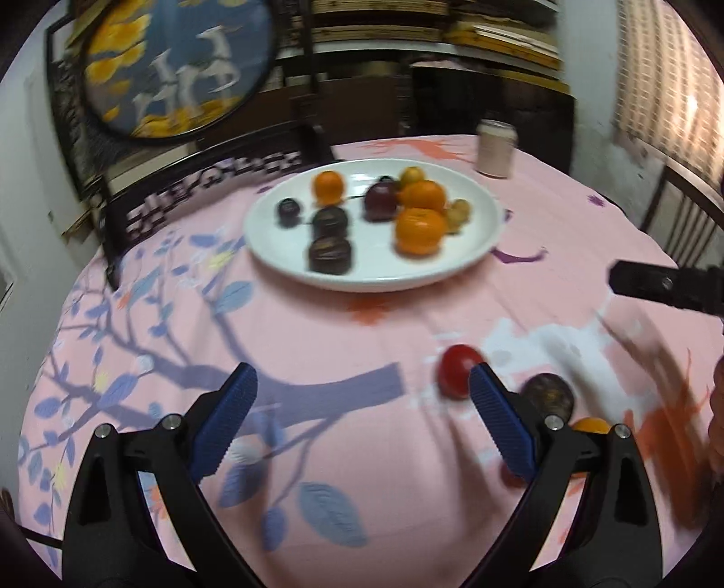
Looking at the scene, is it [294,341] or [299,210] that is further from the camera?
[299,210]

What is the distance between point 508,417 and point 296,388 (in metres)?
0.13

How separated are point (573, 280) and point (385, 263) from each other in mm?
186

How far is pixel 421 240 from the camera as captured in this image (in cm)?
21.9

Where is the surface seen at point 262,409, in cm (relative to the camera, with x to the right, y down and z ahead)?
(-6.0, 7.4, 14.9)

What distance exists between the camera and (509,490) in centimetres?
10.3

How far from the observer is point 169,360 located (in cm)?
17.5

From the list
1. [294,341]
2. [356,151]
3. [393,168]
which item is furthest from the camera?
[356,151]

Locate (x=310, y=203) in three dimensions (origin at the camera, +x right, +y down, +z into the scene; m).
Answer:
(-0.062, -0.100, 0.321)

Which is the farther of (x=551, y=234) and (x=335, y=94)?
(x=335, y=94)

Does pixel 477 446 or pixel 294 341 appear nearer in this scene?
pixel 477 446

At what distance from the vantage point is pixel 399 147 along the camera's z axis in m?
0.50

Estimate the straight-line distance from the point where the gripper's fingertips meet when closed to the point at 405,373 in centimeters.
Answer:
4.8

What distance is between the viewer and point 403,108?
0.97 m

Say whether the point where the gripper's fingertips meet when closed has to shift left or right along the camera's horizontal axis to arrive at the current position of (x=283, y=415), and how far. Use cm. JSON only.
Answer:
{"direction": "left", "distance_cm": 4.6}

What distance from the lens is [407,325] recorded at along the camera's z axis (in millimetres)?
192

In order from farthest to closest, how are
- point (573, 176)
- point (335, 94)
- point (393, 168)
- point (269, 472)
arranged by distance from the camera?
point (573, 176), point (335, 94), point (393, 168), point (269, 472)

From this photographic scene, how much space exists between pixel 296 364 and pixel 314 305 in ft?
0.17

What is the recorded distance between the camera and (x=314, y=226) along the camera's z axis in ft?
0.83

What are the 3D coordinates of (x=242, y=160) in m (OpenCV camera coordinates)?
(-0.182, -0.192, 0.365)

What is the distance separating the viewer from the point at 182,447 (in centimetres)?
5.9

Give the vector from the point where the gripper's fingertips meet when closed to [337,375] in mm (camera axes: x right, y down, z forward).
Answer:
(-15, 21, 37)

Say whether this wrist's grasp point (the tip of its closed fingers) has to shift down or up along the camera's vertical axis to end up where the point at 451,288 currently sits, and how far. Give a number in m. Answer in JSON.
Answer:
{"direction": "up", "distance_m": 0.034}

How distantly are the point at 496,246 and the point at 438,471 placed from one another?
8.45 inches

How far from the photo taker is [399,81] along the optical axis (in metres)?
0.90

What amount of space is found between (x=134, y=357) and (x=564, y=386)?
32.5 cm

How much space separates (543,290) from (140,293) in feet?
1.33
